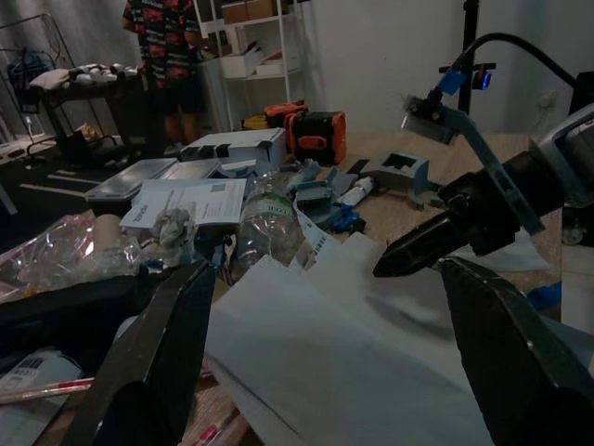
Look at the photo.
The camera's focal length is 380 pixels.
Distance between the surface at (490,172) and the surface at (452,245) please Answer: 57 millimeters
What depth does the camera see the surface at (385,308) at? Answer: 298 millimeters
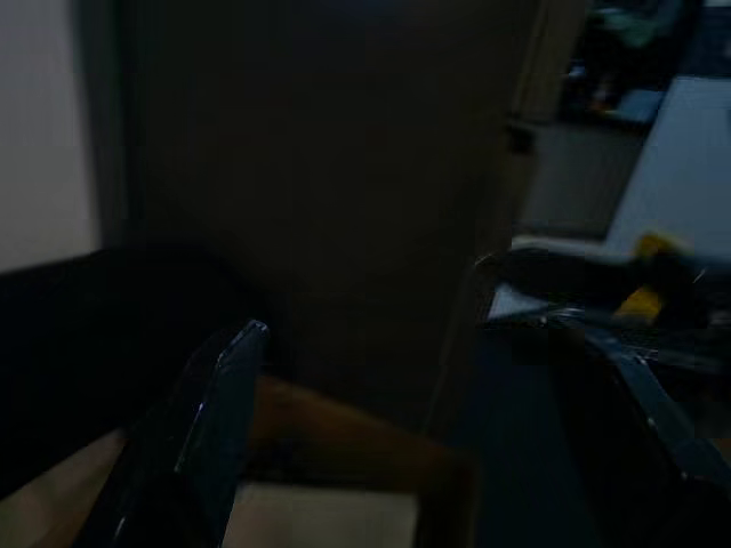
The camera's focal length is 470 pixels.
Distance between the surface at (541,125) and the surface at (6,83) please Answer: 560 millimeters
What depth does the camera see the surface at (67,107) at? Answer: 418 millimeters
